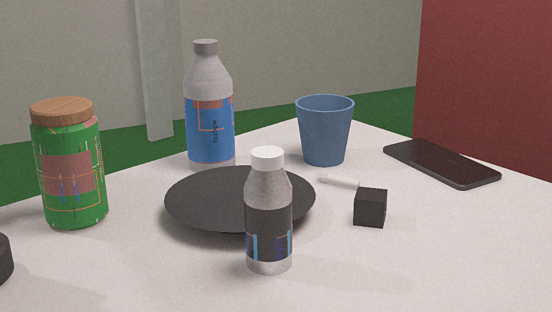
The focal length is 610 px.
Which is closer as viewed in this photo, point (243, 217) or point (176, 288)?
point (176, 288)

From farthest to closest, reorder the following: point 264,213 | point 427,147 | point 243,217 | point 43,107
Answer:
1. point 427,147
2. point 243,217
3. point 43,107
4. point 264,213

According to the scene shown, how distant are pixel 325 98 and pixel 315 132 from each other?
0.243 feet

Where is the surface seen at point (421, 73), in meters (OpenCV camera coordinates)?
(0.286, -0.162, 1.209)

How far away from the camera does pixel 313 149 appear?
808mm

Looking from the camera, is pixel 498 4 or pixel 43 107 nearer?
pixel 43 107

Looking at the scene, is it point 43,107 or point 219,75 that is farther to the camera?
point 219,75

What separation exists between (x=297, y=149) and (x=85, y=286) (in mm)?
394

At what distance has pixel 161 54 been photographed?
113.21 inches

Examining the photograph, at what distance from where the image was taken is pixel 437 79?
1.185 metres

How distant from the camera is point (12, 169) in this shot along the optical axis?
2695 mm

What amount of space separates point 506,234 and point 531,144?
47.9 cm

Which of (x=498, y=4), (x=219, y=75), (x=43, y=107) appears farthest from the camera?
(x=498, y=4)

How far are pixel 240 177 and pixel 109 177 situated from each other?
175mm

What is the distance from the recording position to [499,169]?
804mm

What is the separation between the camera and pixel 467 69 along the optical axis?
1.128 meters

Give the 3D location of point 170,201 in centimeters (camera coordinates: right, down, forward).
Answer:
(-11.8, 5.1, 68.8)

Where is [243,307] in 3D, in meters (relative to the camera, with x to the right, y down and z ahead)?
(-0.028, 0.132, 0.538)

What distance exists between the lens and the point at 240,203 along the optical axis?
71.4cm

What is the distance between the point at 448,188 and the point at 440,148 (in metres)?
0.114

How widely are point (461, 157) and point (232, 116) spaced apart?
0.311 meters

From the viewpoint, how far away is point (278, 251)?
1.885 feet

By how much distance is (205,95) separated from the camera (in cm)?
76.0
